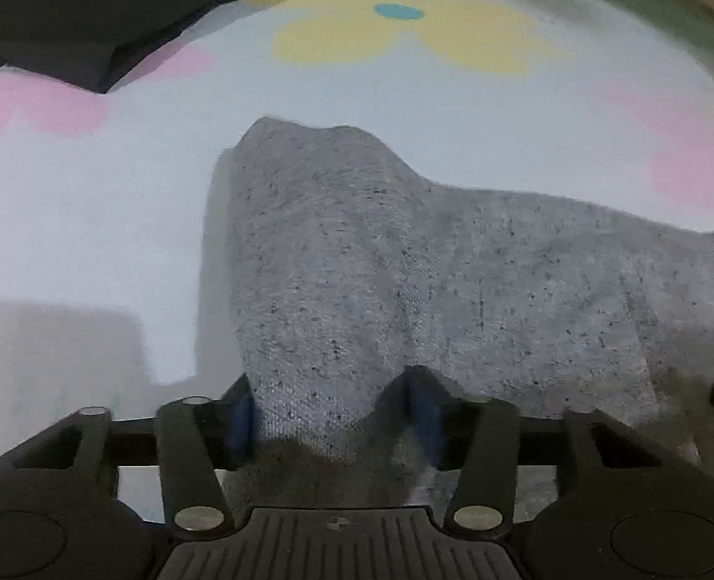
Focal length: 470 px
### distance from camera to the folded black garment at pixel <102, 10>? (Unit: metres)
about 0.275 m

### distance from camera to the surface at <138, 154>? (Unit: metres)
about 0.224 m

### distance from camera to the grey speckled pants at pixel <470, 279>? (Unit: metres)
about 0.169 m

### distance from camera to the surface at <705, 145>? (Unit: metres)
about 0.337 m

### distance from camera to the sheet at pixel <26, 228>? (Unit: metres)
about 0.186 m

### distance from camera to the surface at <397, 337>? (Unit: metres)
about 0.146 m

